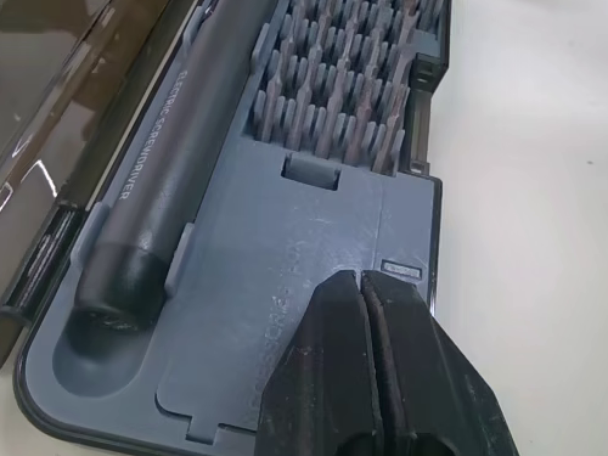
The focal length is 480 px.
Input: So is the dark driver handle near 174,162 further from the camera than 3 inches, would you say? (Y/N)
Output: Y
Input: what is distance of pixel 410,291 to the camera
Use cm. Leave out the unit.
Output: 8.3
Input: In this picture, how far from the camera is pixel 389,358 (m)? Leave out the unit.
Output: 0.064
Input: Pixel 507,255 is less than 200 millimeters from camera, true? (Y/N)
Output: Y
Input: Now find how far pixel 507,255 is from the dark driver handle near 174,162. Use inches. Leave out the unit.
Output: 3.8
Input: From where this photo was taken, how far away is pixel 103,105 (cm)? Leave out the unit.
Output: 13.3
